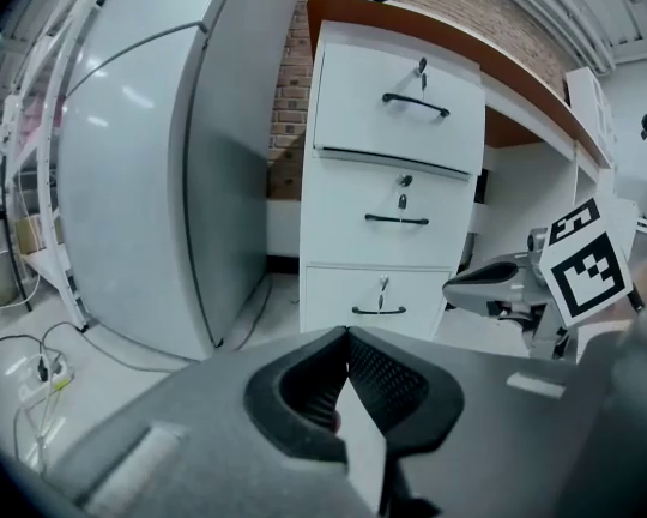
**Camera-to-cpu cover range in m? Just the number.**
no cpu cover in this image

